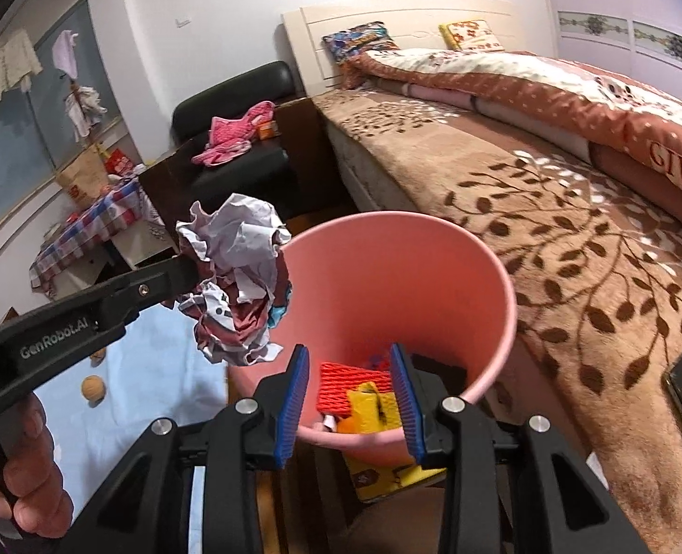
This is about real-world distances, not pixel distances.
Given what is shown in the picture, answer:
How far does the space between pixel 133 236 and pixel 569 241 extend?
1.77m

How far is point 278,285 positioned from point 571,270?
23.1cm

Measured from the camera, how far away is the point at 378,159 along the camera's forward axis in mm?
525

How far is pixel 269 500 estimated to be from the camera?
0.686 ft

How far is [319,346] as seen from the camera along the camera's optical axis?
0.34 meters

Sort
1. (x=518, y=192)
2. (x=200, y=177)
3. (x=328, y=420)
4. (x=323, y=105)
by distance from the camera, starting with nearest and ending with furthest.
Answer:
(x=518, y=192)
(x=328, y=420)
(x=323, y=105)
(x=200, y=177)

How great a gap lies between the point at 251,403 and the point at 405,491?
0.31 m

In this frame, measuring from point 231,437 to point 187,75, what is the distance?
2.08m

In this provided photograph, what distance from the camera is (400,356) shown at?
0.11 m

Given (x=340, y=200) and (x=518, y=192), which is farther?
(x=340, y=200)

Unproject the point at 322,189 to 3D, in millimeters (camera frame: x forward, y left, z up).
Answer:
(1313, 86, 407)

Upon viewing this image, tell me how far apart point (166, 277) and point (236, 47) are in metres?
1.96

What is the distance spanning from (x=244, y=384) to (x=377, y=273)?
0.617 feet

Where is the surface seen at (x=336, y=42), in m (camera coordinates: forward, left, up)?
(1.251, 0.043, 1.331)

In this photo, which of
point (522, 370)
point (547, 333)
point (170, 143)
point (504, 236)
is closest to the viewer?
point (547, 333)

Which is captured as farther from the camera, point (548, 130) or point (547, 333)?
point (548, 130)

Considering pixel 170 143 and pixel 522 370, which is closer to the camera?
pixel 522 370

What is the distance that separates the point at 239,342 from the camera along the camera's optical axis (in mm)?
117

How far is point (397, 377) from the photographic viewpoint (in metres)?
0.10

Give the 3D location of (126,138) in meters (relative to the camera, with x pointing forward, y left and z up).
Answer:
(1.472, 1.545, 0.984)

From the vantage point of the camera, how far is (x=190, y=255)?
0.439ft

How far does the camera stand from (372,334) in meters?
0.37

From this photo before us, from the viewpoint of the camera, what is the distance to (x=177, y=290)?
0.417 ft
